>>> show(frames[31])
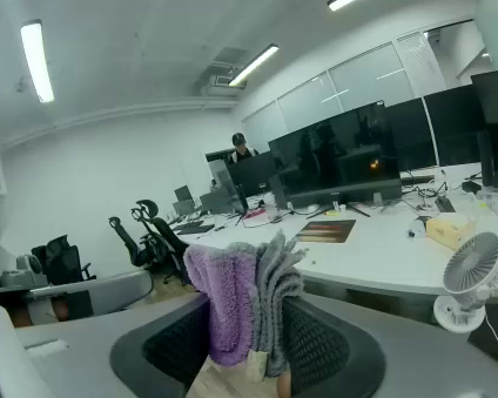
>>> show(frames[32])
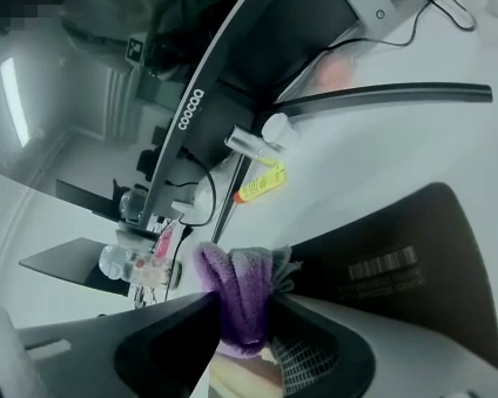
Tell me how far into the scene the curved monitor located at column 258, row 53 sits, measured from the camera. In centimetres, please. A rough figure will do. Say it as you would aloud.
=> fifteen centimetres
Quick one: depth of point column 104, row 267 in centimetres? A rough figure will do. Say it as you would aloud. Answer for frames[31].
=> two hundred forty-eight centimetres
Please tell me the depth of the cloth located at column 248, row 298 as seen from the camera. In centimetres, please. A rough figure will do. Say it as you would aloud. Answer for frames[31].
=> nine centimetres
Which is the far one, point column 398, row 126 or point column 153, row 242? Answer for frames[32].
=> point column 153, row 242
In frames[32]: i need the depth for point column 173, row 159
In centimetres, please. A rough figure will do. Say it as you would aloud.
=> nineteen centimetres
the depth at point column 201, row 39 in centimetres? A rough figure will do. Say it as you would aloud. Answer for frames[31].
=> two hundred forty-one centimetres
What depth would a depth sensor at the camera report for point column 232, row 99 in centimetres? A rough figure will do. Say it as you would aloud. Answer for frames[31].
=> four hundred twenty-four centimetres
